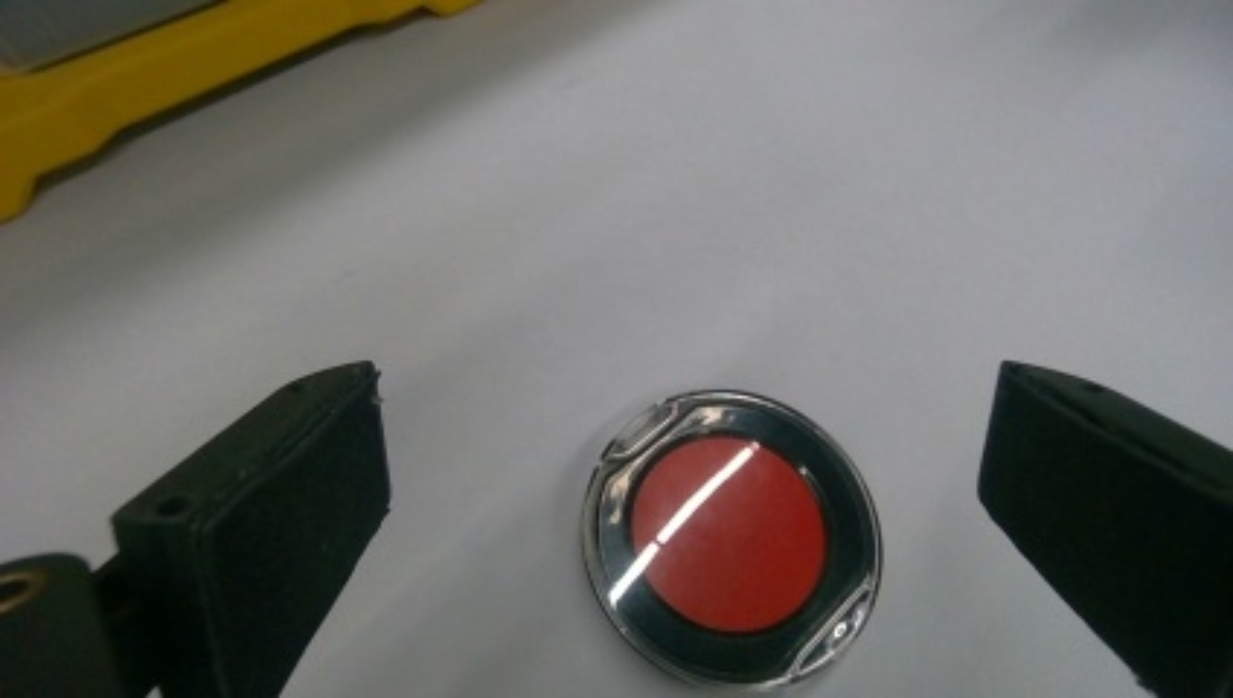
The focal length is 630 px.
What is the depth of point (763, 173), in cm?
19.7
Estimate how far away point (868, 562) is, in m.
0.13
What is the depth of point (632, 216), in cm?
18.5
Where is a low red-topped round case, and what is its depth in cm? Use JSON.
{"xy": [728, 530], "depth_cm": 13.2}
